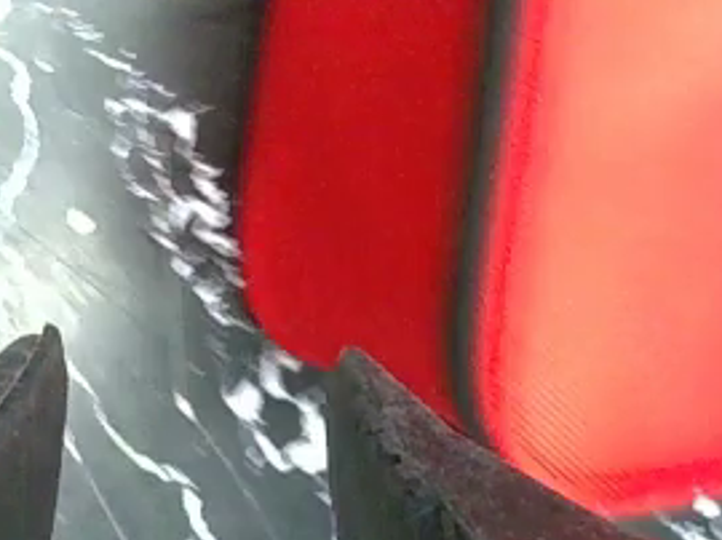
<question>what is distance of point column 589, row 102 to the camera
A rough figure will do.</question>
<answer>The photo places point column 589, row 102 at a depth of 217 mm.</answer>
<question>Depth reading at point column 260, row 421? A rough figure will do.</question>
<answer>The camera depth at point column 260, row 421 is 301 mm.</answer>
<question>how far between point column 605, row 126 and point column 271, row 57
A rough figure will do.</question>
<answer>Straight-line distance, point column 605, row 126 to point column 271, row 57: 86 mm.</answer>
